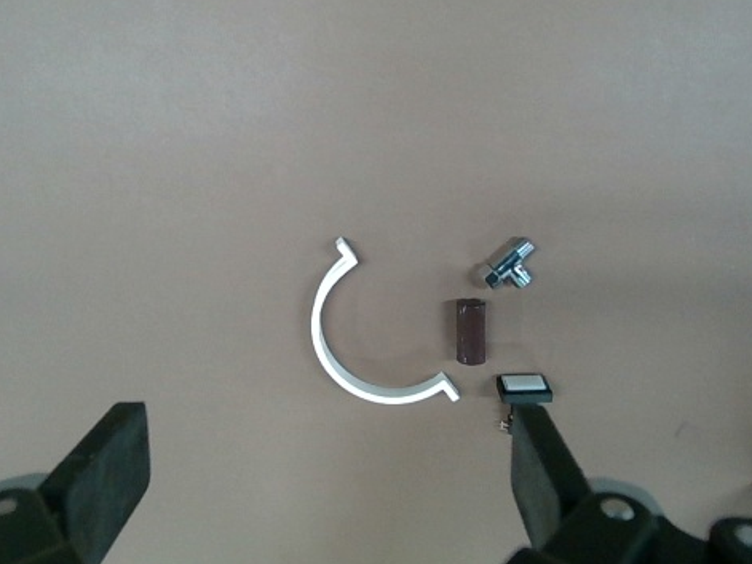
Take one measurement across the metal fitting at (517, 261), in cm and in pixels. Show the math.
Actual span: about 5.8 cm
Opposite edges: (492, 287), (534, 245)
Apparent span = sqrt((534 - 492)^2 + (287 - 245)^2) = 59 px
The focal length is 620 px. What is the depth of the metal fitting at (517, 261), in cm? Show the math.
Depth = focal length * actual span / apparent span = 620 * 5.8 / 59 = 60.9 cm
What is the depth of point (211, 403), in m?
0.641
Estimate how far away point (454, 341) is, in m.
0.635
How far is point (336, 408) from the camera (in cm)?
64.2
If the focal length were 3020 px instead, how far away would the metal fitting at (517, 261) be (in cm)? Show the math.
Depth = focal length * actual span / apparent span = 3020 * 5.8 / 59 = 296.9 cm
